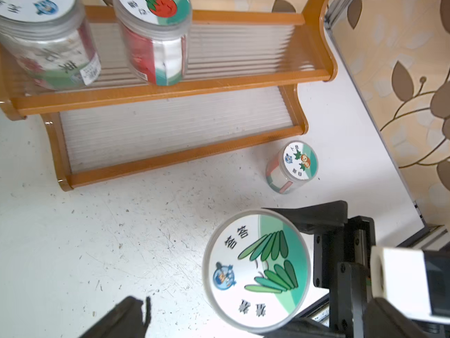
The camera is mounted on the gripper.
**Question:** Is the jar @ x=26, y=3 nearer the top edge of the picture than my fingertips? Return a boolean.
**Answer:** true

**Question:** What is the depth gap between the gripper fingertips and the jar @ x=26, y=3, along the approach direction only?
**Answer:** around 19.2 centimeters

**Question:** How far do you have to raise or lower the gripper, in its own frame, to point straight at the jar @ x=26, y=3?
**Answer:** up 12.5 centimeters

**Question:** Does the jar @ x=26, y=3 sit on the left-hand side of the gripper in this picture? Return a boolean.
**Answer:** true

